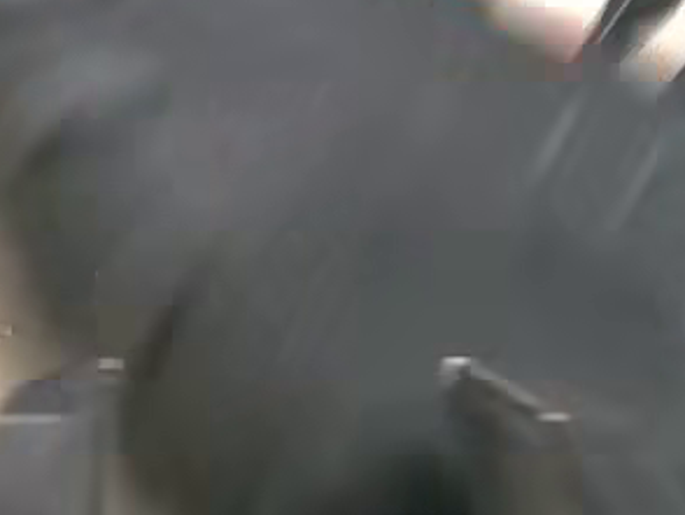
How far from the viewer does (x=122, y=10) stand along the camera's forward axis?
0.754 feet

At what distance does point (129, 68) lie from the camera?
210 millimetres

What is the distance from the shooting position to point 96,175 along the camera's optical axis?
0.18 metres

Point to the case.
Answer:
[397, 248]

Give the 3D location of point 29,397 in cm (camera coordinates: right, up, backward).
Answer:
(-3.2, -1.4, -9.1)

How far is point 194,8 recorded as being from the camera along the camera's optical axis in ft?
0.77

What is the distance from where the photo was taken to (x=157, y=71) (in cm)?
21.0

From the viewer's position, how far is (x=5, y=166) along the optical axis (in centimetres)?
19.8

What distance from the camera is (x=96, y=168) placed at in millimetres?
186

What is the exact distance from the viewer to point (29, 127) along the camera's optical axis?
0.20 metres
